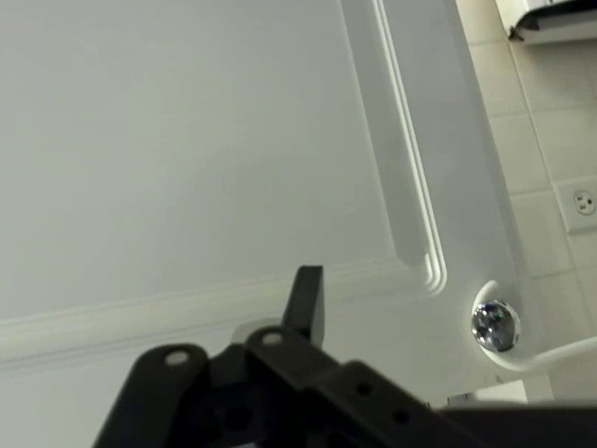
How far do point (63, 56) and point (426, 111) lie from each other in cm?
22.6

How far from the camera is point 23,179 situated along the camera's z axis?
32.2 centimetres

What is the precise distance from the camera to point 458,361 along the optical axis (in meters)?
0.314

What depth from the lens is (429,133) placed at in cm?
34.6

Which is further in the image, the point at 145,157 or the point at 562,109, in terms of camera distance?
the point at 562,109

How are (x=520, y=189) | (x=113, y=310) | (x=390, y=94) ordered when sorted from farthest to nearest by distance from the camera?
(x=520, y=189), (x=390, y=94), (x=113, y=310)

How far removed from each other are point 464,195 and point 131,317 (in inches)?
8.26

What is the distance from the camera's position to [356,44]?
14.22 inches

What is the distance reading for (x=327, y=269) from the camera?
320 millimetres

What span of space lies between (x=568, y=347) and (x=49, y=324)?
0.968ft

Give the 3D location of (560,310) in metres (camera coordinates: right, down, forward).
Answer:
(0.336, 0.111, 0.654)

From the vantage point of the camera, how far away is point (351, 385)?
0.093 meters

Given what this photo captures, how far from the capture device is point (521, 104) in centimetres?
72.2

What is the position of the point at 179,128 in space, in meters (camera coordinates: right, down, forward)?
(-0.071, -0.058, 0.336)

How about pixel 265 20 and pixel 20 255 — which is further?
pixel 265 20

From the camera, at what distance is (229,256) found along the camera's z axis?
31.7cm

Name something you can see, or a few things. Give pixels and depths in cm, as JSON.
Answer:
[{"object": "knob", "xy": [495, 326], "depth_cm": 30.6}]

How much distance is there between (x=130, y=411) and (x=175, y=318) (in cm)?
21.2
